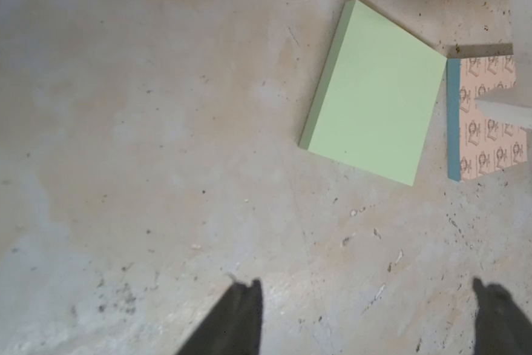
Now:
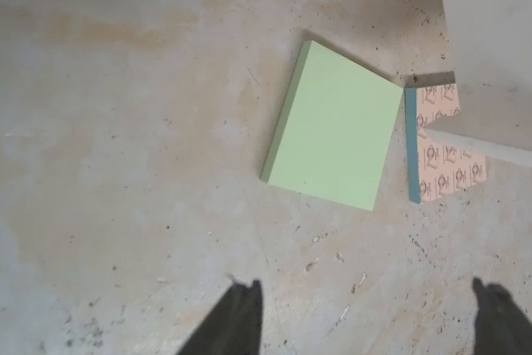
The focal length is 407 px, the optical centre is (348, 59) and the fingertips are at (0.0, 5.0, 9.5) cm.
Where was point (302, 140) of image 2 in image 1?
[343, 107]
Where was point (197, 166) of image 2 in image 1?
[234, 128]
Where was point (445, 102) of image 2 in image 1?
[488, 75]
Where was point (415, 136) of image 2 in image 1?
[457, 109]
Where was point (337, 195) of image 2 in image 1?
[377, 167]
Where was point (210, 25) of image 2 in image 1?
out of view
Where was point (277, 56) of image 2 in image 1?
[318, 16]
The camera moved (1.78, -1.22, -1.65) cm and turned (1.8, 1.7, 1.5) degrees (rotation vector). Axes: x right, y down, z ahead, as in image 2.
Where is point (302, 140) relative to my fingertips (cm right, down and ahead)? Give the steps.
Same point in image 1: (343, 107)
Lens distortion: small
Without the rotation = (343, 107) rotated by (-1.8, -1.7, -1.5) degrees = (332, 120)
Disparity in x = 332 - 302 = 30 px
Pixels from centre = 332 - 348 = -16 px
Depth = (focal length * move right - pixels from centre * move ahead) / disparity = (407 * 1.78 - (-16) * (-1.65)) / 30 = (724.46 - 26.4) / 30 = 698.06 / 30 = 23.3 cm
Right of the camera ≈ -2.6 cm
Down from the camera ≈ 4.3 cm
From the fingertips = (right, down, depth) - fingertips = (-2.6, 4.3, 23.3) - (0.0, 5.0, 9.5) = (-2.6, -0.7, 13.8) cm
If I closed now, would that point be between the fingertips? no
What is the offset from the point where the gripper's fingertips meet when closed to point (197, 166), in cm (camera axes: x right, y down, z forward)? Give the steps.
Same point in image 1: (234, 128)
Lens distortion: small
Without the rotation = (234, 128) rotated by (-1.8, -1.7, -1.5) degrees = (222, 145)
Disparity in x = 222 - 197 = 25 px
Pixels from centre = 222 - 348 = -126 px
Depth = (focal length * move right - pixels from centre * move ahead) / disparity = (407 * 1.78 - (-126) * (-1.65)) / 25 = (724.46 - 207.9) / 25 = 516.56 / 25 = 20.7 cm
Right of the camera ≈ -7.7 cm
Down from the camera ≈ 5.1 cm
From the fingertips = (right, down, depth) - fingertips = (-7.7, 5.1, 20.7) - (0.0, 5.0, 9.5) = (-7.7, 0.1, 11.2) cm
If I closed now, would that point be between the fingertips? no
